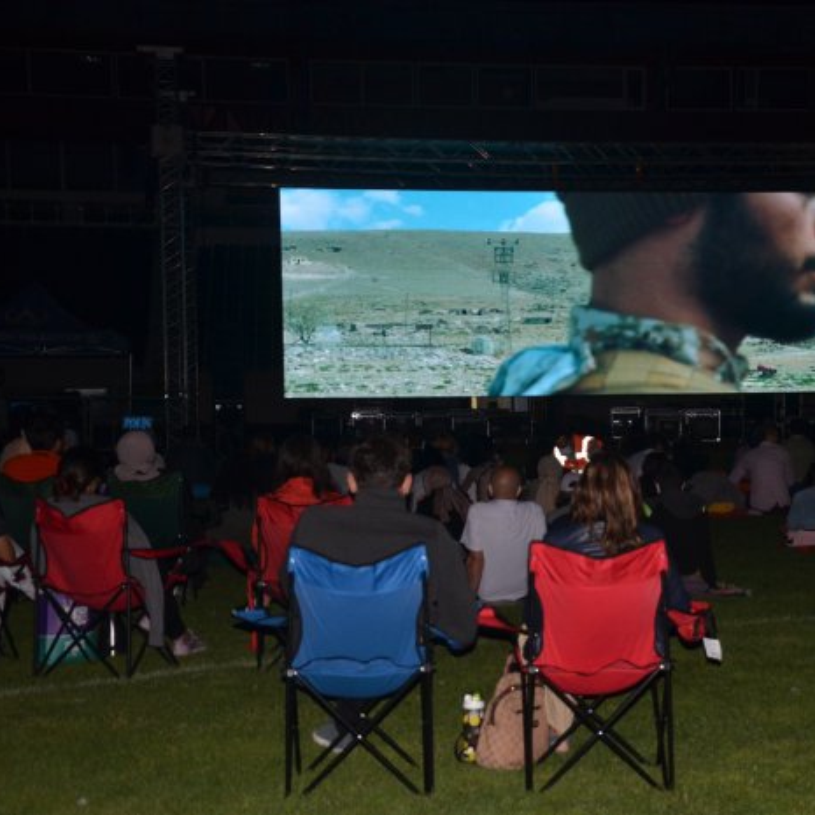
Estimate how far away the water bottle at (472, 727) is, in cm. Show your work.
Edges: (475, 692), (465, 762)
Actual size ~ 30.3 cm
Size in pixels = sqrt((475 - 465)**2 + (762 - 692)**2) = 71 px
Focal length ~ 1480 px
Depth = focal length * actual size / size in pixels = 1480 * 30.3 / 71 = 631.6 cm
